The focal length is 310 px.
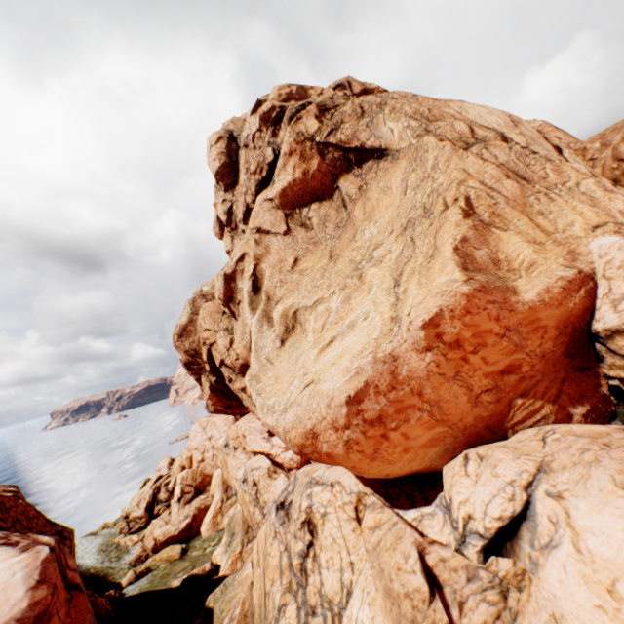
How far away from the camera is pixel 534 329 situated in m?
9.60

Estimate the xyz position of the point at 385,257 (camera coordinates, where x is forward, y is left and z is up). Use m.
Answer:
(12.15, -2.87, 2.11)

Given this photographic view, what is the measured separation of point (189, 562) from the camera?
2862cm

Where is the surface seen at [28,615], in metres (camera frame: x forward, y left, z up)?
(10.91, 9.90, -10.62)

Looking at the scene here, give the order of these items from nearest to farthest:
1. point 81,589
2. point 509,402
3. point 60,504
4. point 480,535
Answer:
point 480,535
point 509,402
point 81,589
point 60,504

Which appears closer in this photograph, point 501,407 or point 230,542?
point 501,407

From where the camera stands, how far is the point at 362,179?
651 inches

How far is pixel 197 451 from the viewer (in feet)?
145

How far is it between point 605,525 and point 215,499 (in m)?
38.6

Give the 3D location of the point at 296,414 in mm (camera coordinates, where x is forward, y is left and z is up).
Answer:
(9203, 446, -3034)

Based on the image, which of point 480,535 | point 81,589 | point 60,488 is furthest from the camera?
point 60,488

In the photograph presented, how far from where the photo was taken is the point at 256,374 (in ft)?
38.2

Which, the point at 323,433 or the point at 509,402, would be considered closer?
the point at 323,433

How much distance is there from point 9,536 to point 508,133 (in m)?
31.8

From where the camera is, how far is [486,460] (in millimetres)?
8789

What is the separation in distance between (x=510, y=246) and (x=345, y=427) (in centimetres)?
803

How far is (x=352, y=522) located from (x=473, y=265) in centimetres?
928

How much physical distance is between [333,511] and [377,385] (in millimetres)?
5251

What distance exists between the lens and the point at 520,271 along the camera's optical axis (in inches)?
391

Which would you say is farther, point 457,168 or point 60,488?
point 60,488

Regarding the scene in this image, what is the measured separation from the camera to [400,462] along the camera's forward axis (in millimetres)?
9492

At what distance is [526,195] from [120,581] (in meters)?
41.7

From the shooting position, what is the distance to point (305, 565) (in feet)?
34.4
